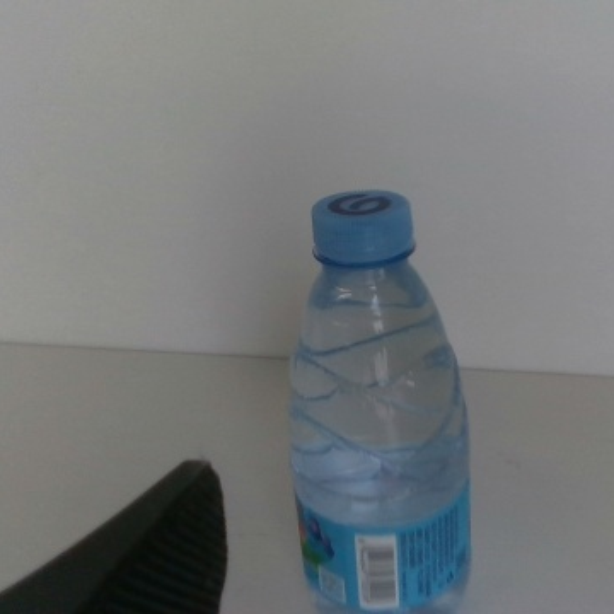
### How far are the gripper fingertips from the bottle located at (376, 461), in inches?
5.2 in

